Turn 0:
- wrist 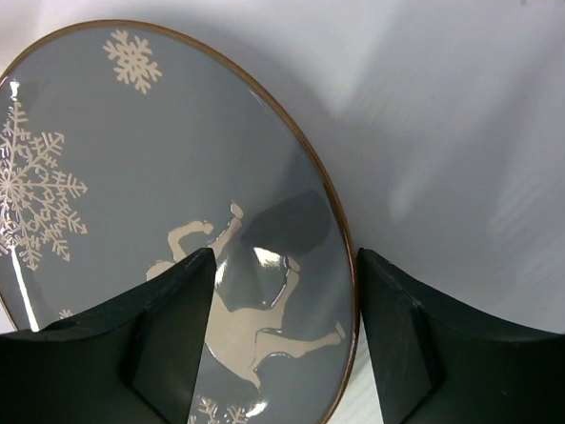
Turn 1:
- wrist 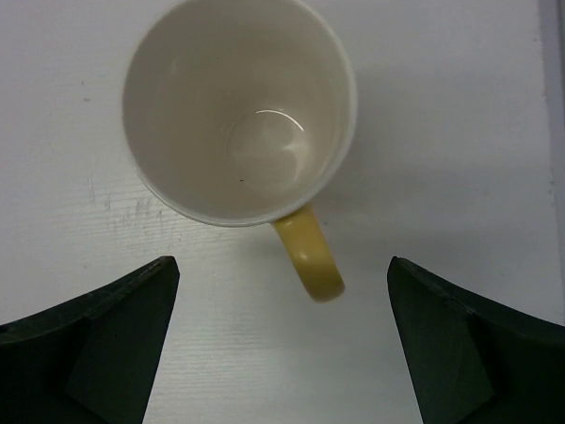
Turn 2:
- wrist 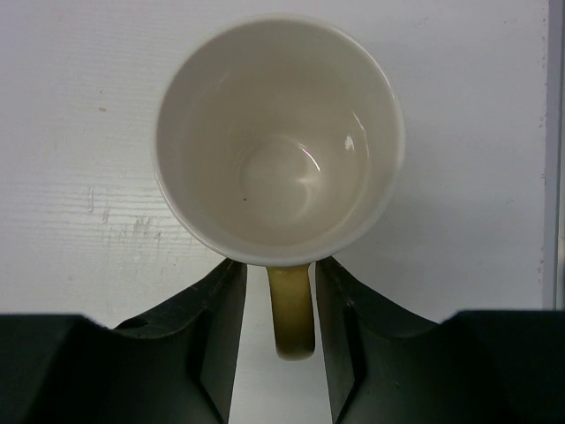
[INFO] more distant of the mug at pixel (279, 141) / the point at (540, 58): point at (540, 58)
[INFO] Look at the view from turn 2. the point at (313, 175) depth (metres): 0.165
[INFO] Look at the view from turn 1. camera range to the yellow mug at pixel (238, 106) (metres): 0.195
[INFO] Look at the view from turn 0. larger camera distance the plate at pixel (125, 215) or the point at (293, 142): plate at pixel (125, 215)
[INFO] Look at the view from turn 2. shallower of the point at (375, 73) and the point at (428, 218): point at (375, 73)
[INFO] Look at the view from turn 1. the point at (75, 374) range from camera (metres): 0.078
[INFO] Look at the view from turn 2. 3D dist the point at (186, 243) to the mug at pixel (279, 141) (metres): 0.087
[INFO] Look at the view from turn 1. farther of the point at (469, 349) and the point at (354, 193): point at (354, 193)
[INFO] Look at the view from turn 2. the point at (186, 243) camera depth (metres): 0.207
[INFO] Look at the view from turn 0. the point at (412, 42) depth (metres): 0.122
